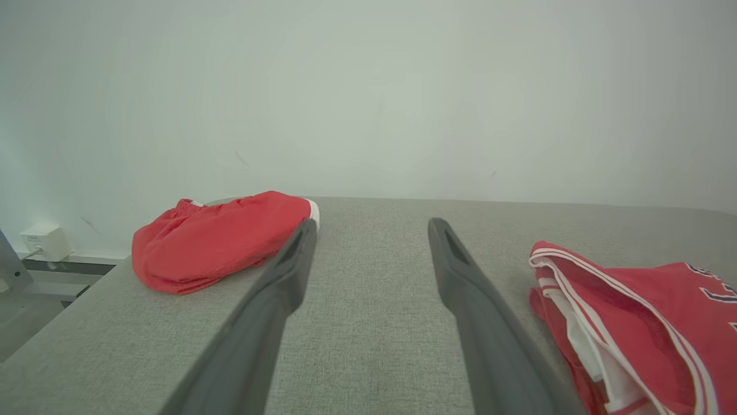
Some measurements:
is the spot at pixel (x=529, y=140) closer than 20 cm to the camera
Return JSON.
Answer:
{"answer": false}
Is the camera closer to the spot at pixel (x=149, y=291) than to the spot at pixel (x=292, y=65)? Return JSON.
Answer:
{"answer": true}
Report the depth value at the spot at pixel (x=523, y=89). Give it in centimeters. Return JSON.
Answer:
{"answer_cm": 56.9}
